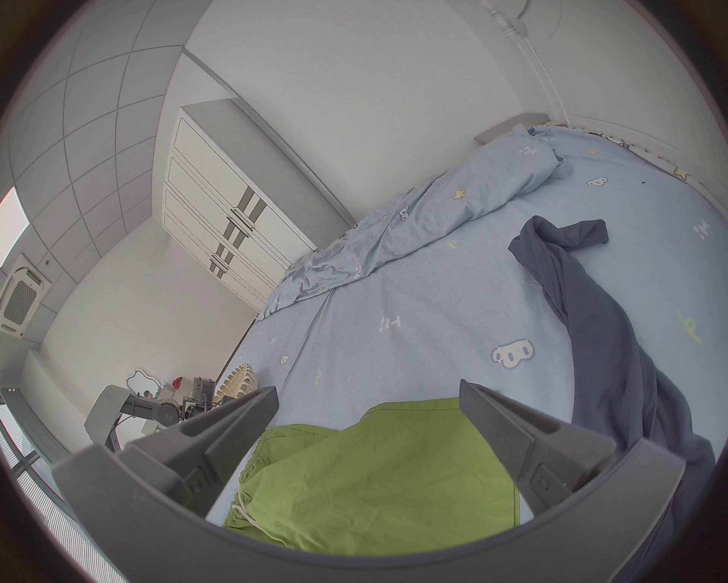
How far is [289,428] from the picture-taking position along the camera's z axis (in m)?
0.338

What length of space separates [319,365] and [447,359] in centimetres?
30.0

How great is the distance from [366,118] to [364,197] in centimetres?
60.2

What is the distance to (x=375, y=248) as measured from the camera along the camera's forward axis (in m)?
0.597

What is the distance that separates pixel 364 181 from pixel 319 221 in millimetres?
469

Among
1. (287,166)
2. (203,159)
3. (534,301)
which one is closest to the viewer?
(534,301)

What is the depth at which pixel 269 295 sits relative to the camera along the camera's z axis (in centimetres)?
197.2

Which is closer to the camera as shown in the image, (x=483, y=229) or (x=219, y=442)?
(x=219, y=442)

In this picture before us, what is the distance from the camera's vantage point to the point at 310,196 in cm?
143.4

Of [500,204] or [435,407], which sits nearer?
[435,407]

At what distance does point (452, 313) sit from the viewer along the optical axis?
301 mm

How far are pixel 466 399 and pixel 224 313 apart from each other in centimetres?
305.4

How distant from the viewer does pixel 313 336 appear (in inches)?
22.05

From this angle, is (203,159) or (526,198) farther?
(203,159)

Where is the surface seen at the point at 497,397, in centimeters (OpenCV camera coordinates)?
(5.7, 4.4, 6.6)

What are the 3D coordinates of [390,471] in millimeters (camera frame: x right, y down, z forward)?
(33, 214, 183)

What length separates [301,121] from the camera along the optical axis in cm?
115.0

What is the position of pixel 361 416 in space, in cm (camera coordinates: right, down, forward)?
(-0.3, 19.6, 27.8)

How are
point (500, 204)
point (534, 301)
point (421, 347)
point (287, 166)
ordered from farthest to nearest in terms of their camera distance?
point (287, 166) > point (500, 204) > point (421, 347) > point (534, 301)

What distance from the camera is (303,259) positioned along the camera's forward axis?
4.171ft

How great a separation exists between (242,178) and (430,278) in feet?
4.427

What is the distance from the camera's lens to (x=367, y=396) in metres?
0.298

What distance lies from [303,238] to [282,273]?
49.1 centimetres
